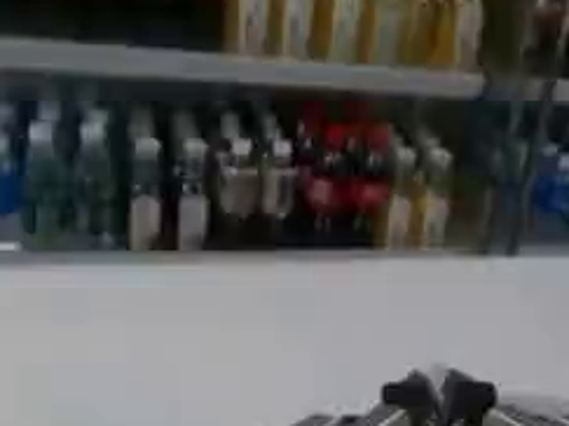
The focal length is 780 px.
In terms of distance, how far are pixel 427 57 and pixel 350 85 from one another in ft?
0.513

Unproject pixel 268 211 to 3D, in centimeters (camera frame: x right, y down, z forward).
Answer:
(-2.2, -0.2, 129.9)

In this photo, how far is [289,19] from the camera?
1.194 metres

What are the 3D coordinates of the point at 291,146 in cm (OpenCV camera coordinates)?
(1.6, -11.2, 130.6)

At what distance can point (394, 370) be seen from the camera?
40.4cm

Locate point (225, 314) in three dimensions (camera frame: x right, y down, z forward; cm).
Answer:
(-3.0, 5.6, 43.6)

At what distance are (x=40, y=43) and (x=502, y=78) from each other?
0.708 m

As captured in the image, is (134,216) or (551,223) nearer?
(134,216)

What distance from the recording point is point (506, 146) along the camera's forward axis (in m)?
1.257

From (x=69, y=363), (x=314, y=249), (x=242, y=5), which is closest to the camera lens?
(x=69, y=363)

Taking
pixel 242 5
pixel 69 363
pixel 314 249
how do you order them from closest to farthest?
pixel 69 363, pixel 242 5, pixel 314 249

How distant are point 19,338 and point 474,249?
3.625 ft

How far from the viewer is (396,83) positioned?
1.242 m

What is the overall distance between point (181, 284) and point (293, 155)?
849 mm

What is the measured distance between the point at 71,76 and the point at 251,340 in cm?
103.7

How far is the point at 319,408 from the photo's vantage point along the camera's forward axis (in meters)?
0.373

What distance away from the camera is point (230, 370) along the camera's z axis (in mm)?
393

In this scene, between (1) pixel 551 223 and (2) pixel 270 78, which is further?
(1) pixel 551 223

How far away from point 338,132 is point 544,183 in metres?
0.420

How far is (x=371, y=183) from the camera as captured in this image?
4.312 ft

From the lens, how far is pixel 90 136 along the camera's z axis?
1.195 meters

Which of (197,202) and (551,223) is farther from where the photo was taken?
(551,223)

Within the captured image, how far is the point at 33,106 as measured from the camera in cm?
131.2
